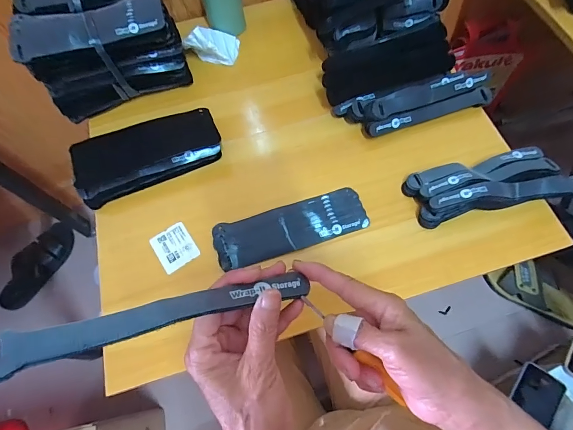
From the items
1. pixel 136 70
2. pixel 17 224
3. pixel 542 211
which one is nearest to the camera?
pixel 542 211

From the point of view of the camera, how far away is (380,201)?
0.488 meters

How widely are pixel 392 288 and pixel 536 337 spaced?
65.0 cm

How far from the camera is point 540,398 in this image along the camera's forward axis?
0.654 metres

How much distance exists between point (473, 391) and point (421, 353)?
1.55 inches

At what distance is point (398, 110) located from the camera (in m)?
0.495

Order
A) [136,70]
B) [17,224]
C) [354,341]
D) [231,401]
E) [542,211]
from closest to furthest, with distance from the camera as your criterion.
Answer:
[231,401] < [354,341] < [542,211] < [136,70] < [17,224]

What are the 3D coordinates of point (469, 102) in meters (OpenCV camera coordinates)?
(0.279, -0.172, 0.518)

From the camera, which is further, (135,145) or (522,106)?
(522,106)

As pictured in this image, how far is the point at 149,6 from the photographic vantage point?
48.7cm

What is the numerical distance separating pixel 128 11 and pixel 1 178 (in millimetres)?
502

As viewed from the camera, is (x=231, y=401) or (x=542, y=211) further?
(x=542, y=211)

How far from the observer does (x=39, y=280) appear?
3.275 ft

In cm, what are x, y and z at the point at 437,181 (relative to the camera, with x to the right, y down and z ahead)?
(19.9, -4.4, 44.6)

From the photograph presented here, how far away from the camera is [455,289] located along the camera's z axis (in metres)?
0.890

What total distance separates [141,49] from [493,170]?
52.1 cm

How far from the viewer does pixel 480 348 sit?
2.769 ft

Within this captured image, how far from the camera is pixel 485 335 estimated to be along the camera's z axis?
84.8cm

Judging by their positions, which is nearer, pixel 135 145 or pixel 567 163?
pixel 135 145

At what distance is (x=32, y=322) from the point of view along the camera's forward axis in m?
0.978

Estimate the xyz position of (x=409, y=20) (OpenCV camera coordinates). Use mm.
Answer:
(199, -313, 552)

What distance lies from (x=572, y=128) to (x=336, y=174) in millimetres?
926

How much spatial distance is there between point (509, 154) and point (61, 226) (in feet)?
3.654
